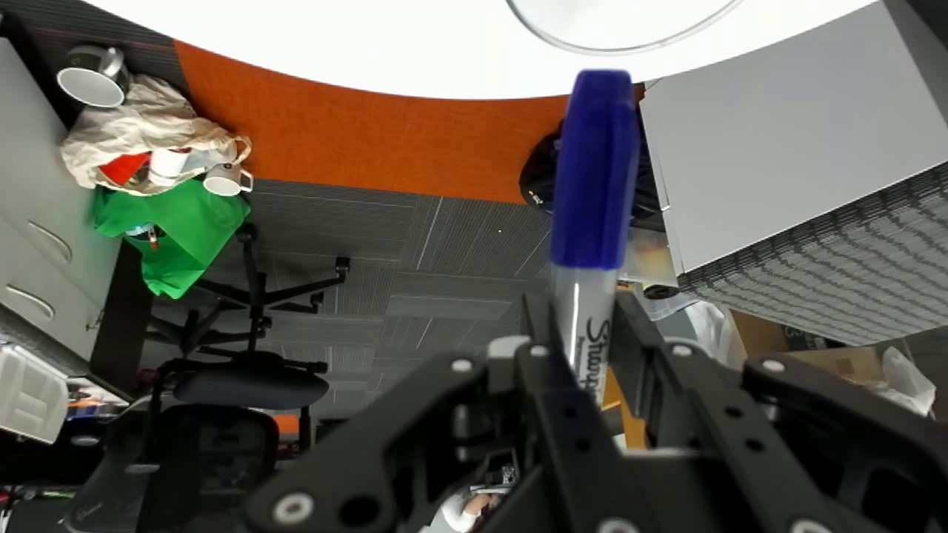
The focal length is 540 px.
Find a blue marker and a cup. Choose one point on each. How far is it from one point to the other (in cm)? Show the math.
Blue marker: at (597, 165), depth ~ 12.1 cm
Cup: at (225, 176), depth ~ 154.6 cm
Gap across the image ~ 78.2 cm
Depth gap = 154.6 - 12.1 = 142.5 cm
Total distance = sqrt(gap across the image**2 + depth gap**2) = sqrt(78.2**2 + 142.5**2) = 162.5 cm
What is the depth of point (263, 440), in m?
2.732
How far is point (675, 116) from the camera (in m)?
1.259
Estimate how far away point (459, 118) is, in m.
1.505
